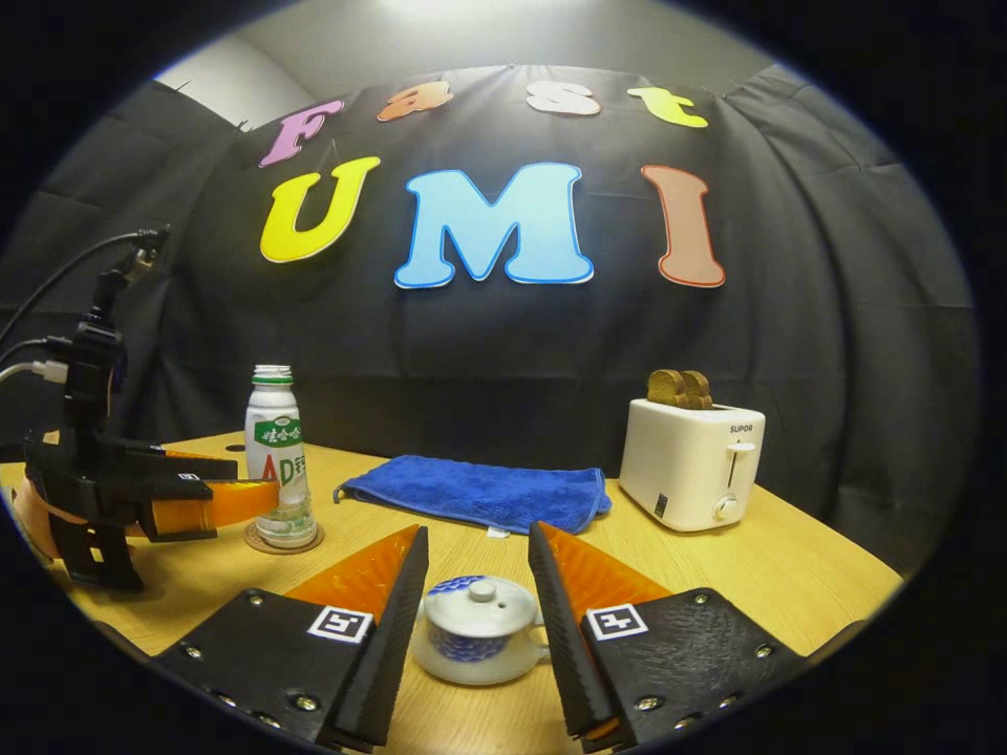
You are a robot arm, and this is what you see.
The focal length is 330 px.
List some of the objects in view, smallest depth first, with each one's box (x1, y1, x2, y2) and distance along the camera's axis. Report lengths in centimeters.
white plastic bottle: [244, 365, 317, 548], 24.0 cm
white toaster: [619, 398, 766, 532], 29.2 cm
blue towel: [334, 455, 612, 534], 37.3 cm
blue letter M: [394, 163, 594, 288], 54.5 cm
yellow letter U: [260, 156, 381, 263], 63.6 cm

